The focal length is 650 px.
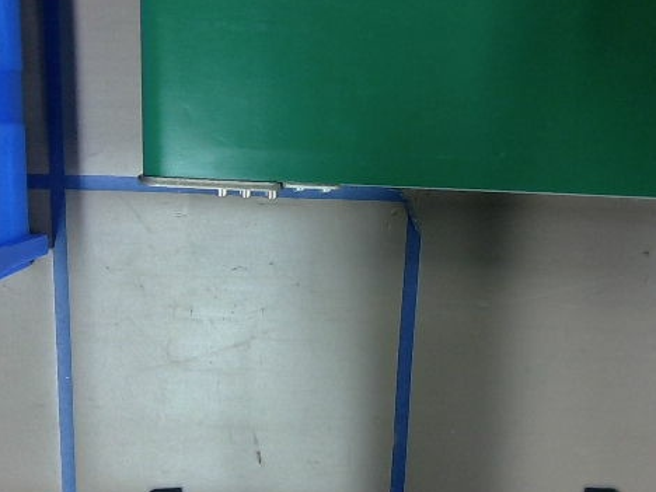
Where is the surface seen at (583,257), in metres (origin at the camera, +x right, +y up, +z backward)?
(0.175, -0.008, -0.442)

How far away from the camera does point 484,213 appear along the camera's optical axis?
1.436ft

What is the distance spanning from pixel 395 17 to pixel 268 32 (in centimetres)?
6.9

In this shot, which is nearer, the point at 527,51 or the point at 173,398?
the point at 527,51

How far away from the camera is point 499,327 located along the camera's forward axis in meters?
0.450

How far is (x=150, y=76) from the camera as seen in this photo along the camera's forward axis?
14.12 inches

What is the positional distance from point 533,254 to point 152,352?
272 millimetres

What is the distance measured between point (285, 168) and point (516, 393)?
23.6 centimetres

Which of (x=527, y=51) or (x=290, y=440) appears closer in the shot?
(x=527, y=51)

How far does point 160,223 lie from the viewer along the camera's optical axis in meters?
0.441

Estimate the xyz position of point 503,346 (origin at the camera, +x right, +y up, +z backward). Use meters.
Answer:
(0.123, -0.071, -0.452)

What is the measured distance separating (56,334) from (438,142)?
0.292 metres

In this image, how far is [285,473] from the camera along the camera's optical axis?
18.44 inches

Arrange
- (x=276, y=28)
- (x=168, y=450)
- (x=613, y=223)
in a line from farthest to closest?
(x=168, y=450) → (x=613, y=223) → (x=276, y=28)

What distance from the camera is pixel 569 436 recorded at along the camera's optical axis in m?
0.463

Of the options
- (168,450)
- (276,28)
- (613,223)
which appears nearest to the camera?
(276,28)

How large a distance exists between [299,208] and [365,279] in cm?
6.6

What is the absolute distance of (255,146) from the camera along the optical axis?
0.362 metres

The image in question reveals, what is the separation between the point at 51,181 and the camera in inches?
17.17

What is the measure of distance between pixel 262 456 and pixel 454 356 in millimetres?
156

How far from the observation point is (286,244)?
442 millimetres

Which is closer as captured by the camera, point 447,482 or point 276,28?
point 276,28

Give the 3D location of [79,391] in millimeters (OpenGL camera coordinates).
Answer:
(-176, -103, -460)
